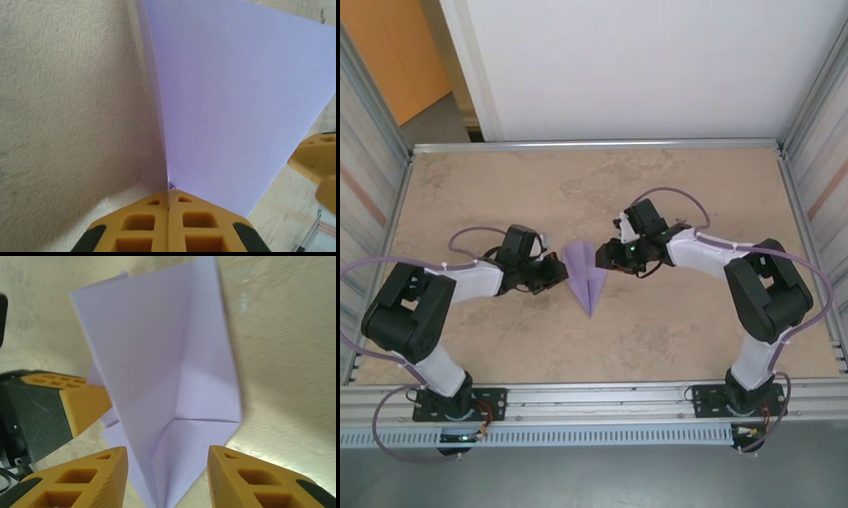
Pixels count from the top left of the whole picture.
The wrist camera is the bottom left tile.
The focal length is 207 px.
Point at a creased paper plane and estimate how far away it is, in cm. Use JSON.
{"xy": [158, 361], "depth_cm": 13.2}
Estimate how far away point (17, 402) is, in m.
0.133
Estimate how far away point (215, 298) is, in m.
0.124
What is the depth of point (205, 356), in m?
0.134
